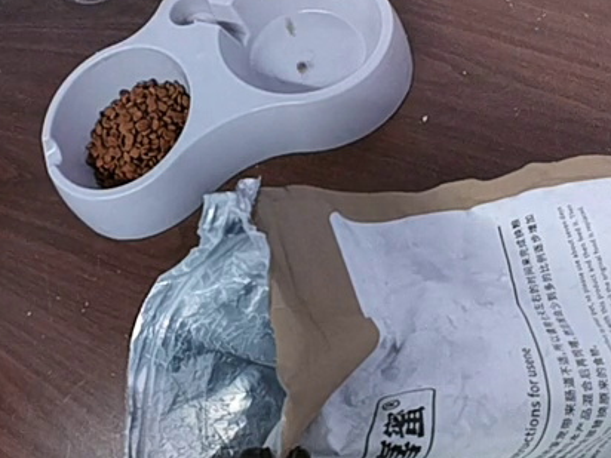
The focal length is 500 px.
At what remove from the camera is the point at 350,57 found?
377 millimetres

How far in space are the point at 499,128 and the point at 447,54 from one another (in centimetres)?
7.5

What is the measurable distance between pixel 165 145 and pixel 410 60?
19.8 cm

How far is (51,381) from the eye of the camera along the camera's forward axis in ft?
1.148

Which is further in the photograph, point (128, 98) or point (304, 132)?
point (128, 98)

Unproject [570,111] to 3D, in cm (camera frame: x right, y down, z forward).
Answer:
(20.7, -8.8, 34.8)

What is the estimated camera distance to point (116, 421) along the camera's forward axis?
0.335 meters

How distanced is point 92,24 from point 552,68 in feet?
1.414

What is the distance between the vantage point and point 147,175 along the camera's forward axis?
32.8 cm

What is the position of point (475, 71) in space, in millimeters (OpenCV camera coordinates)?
(135, -122, 369)

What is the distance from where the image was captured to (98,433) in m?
0.334

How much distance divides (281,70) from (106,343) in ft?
0.826

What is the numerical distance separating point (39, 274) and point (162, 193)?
14.3 cm

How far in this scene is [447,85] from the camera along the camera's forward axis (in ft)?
1.211

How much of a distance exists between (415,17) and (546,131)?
0.144 meters

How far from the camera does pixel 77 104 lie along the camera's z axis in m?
0.378

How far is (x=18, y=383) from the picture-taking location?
13.90 inches

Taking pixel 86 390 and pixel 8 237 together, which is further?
pixel 8 237

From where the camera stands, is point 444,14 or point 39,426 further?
point 444,14

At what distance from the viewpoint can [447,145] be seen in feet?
1.168

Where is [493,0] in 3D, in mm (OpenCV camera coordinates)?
(166, -194, 385)
